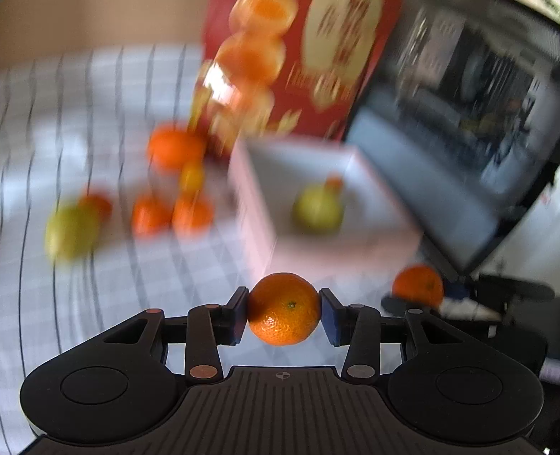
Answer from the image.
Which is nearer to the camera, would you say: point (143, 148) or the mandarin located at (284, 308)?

The mandarin located at (284, 308)

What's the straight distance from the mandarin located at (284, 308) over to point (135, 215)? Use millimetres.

201mm

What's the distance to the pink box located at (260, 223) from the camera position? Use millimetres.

242mm

